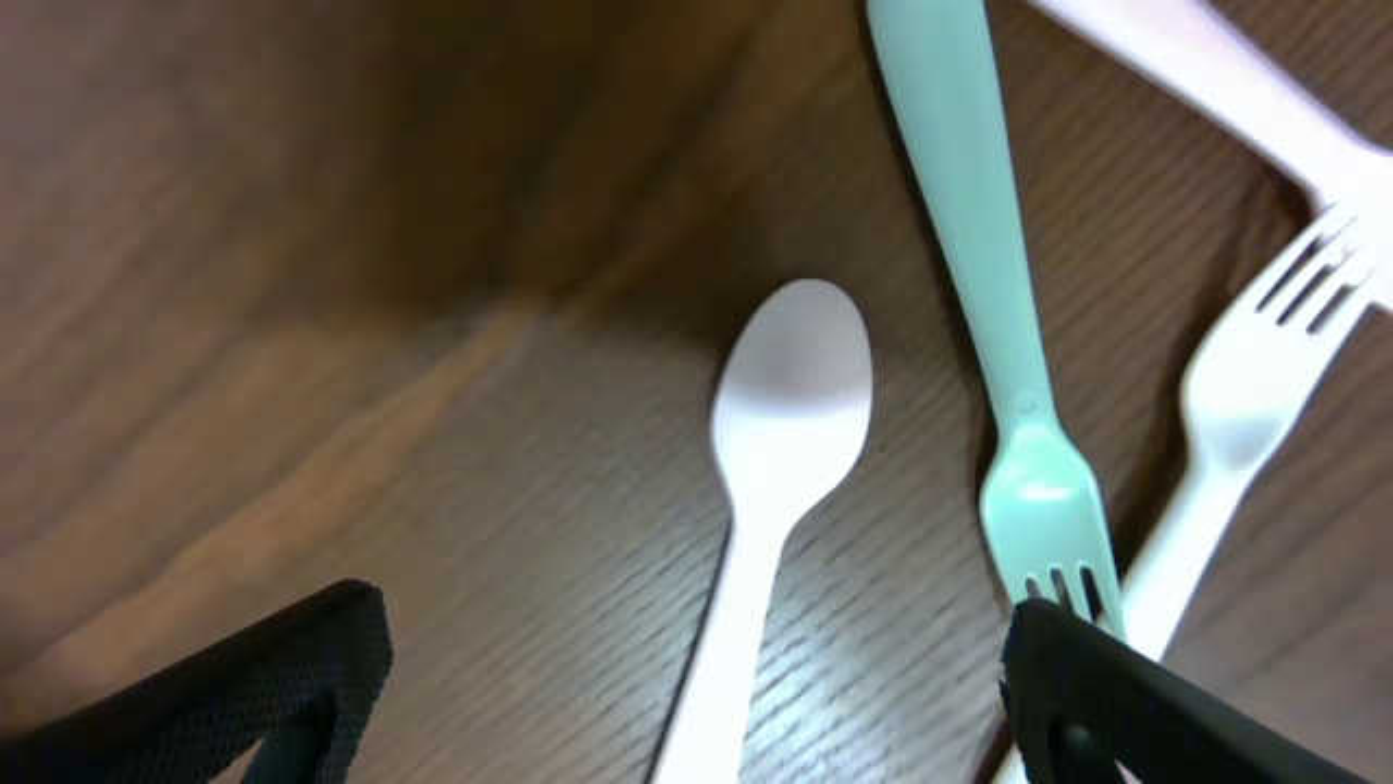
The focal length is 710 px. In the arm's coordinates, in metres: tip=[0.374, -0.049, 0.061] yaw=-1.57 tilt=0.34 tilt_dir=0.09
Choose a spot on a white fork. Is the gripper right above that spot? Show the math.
White fork: at (1274, 340)
Going straight down, the gripper lands at: (701, 510)
Gap right in the picture ≈ 0.125 m
Gap up in the picture ≈ 0.041 m
Picture right, in the arm's axes = (cos(yaw), sin(yaw)) = (cos(-1.57), sin(-1.57)) = (0.001, -1.000)
Picture up, in the arm's axes = (-sin(yaw), cos(yaw)) = (1.000, 0.001)
Move = gap right × picture right + gap up × picture up = 0.125 × (0.001, -1.000) + 0.041 × (1.000, 0.001) = (0.041, -0.125) m
Target = tip + move = (0.374, -0.049) + (0.041, -0.125) = (0.415, -0.174) m
Distance to move = √(0.041² + (-0.125)²) = 0.132 m
Lined up (within 0.02 m)? 0.132 ≥ 0.02, so no
